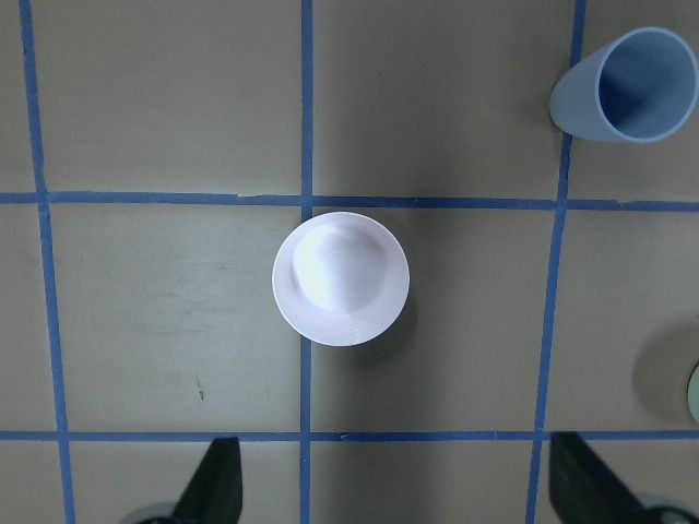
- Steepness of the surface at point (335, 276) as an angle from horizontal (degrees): 1
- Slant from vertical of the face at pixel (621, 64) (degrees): 6
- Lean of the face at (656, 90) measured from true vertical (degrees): 8
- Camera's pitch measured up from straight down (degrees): 11
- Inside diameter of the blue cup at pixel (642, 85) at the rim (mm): 72
